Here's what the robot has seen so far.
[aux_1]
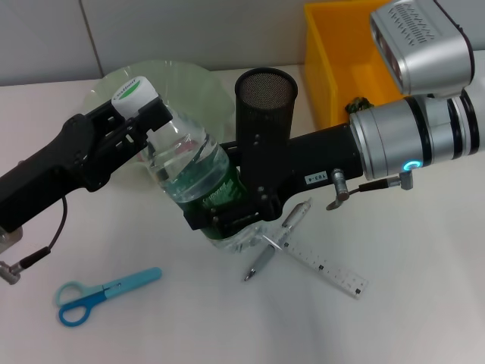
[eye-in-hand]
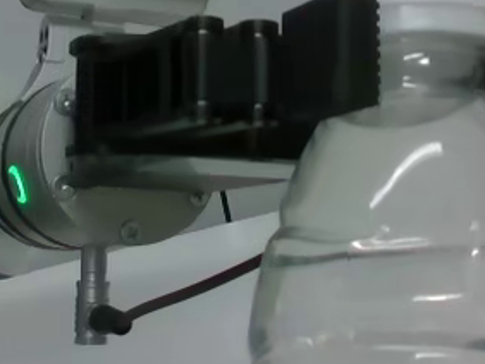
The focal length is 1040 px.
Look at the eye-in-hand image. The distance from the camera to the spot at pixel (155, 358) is 62.2cm.
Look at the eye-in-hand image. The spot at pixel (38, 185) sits 29.1cm from the camera.
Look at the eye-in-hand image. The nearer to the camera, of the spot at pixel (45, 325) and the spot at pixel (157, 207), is the spot at pixel (157, 207).
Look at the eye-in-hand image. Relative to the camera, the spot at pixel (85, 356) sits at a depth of 63.8cm.
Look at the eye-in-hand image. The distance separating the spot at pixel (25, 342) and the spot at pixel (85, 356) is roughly 5.2cm.
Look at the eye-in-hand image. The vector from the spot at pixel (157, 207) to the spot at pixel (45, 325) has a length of 39.3cm.
